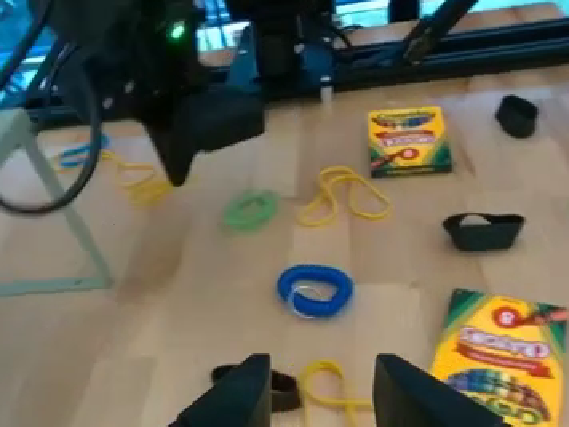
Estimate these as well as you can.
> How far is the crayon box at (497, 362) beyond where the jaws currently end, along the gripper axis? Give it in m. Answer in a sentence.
The approach-axis offset between the TCP and the crayon box at (497, 362) is 0.18m.
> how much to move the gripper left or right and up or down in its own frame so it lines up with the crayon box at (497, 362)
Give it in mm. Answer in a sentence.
Aligning the claw with the crayon box at (497, 362) in gripper coordinates takes 123mm right and 91mm down.
